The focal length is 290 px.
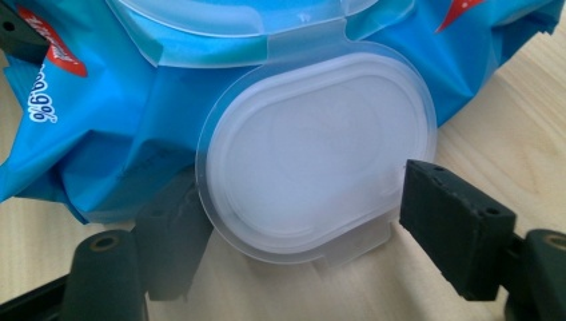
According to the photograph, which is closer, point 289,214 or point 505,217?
point 505,217

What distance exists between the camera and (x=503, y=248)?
0.061m

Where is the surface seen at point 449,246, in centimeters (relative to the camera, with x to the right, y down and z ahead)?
(4.0, 2.1, 7.0)

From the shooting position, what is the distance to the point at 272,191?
0.084 metres

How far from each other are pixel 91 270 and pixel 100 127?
5.5 centimetres

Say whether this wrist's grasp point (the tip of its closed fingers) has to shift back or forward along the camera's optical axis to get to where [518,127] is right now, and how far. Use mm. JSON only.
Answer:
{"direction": "forward", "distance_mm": 23}

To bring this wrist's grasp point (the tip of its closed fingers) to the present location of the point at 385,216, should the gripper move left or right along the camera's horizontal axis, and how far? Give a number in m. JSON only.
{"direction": "right", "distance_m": 0.033}

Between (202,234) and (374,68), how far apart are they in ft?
0.221

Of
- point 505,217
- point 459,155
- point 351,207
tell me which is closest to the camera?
point 505,217

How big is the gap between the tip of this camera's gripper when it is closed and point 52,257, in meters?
0.107

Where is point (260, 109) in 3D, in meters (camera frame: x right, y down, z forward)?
(-0.006, -0.015, 0.086)

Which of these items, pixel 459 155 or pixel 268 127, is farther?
pixel 459 155

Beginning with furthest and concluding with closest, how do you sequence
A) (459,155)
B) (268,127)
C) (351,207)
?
(459,155) → (351,207) → (268,127)

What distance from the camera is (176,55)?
70 mm

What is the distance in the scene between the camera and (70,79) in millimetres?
98

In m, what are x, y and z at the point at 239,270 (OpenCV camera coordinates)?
(-0.017, 0.043, 0.112)

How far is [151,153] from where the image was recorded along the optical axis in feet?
0.255

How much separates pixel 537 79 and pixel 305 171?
145 millimetres

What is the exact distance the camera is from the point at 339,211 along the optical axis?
0.103m

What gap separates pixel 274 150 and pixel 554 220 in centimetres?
11.9

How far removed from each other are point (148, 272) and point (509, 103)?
169 mm

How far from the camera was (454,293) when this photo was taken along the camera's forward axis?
106 millimetres

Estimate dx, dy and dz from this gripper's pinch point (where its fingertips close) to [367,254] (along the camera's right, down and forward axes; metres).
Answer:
(0.024, 0.030, 0.000)

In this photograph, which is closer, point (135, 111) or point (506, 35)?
point (135, 111)

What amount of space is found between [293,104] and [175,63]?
3.7 centimetres

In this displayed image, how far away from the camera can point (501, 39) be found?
108mm

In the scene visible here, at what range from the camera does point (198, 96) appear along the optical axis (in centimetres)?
7.6
